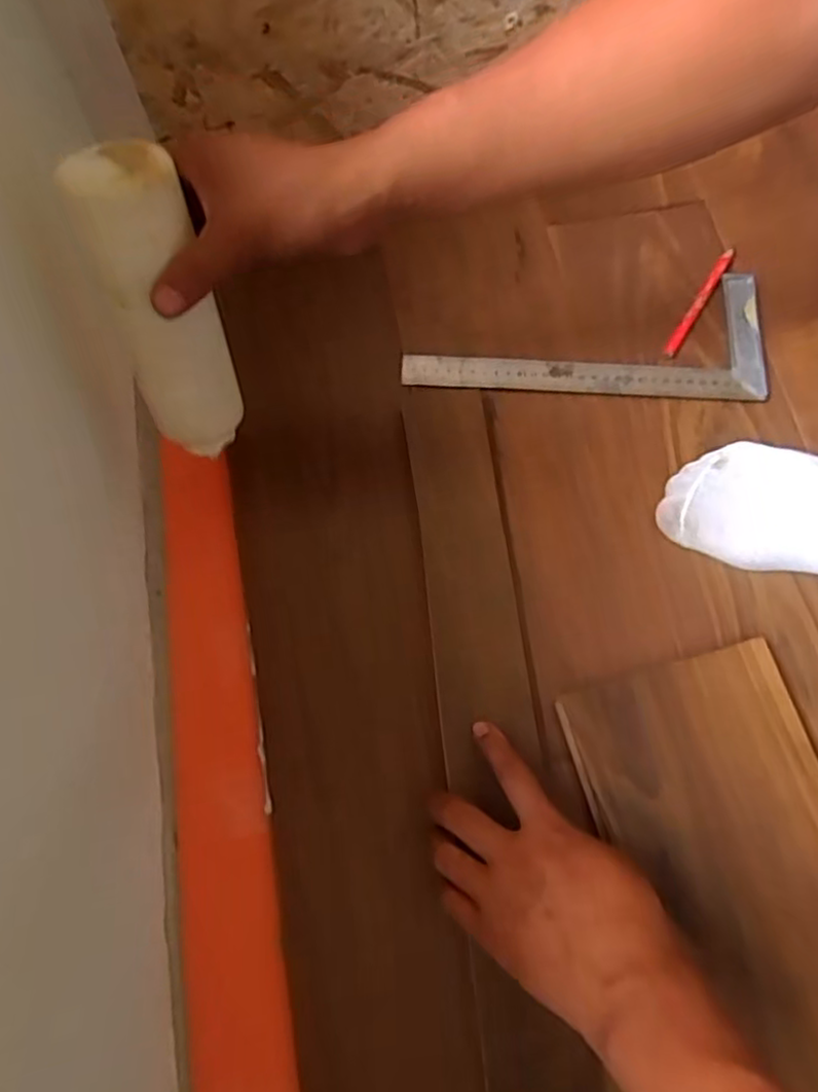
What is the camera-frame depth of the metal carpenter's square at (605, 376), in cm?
58.2
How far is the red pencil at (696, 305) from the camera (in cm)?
58.8
